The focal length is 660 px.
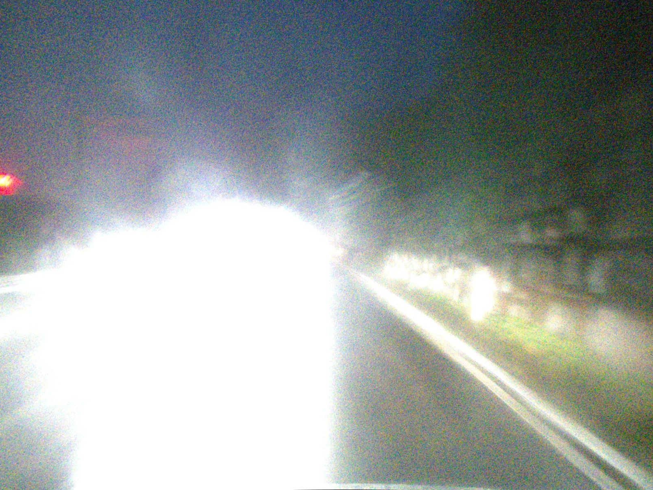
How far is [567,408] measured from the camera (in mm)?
5798

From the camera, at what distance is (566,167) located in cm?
954

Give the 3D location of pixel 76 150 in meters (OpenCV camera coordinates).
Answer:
(-12.04, -4.33, 32.03)

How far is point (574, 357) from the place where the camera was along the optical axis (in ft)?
25.3

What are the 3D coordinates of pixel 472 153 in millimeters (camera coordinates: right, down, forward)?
(6156, -3650, 27533)

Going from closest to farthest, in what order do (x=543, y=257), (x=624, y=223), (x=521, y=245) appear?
(x=624, y=223) < (x=543, y=257) < (x=521, y=245)

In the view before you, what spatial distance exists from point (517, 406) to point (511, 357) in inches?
75.2

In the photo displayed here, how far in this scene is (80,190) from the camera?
106ft

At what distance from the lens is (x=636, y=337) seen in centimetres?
679

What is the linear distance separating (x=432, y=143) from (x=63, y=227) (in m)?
34.3

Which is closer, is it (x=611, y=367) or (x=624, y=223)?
(x=611, y=367)

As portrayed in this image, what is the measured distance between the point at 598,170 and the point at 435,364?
10.5 ft

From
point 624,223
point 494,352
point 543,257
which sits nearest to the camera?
point 624,223

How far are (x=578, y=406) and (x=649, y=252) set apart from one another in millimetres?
1897

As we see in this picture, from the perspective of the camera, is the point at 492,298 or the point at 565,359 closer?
the point at 565,359

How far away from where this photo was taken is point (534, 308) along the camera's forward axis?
9.86 metres

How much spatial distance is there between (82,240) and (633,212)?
15966mm

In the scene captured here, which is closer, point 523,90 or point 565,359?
point 565,359

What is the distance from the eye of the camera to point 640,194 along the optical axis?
7.16 metres

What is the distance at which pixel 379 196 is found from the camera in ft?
229

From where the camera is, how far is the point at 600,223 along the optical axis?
8278mm

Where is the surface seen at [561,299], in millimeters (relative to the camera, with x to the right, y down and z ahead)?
(3243, 720, 9019)

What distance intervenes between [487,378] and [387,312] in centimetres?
688
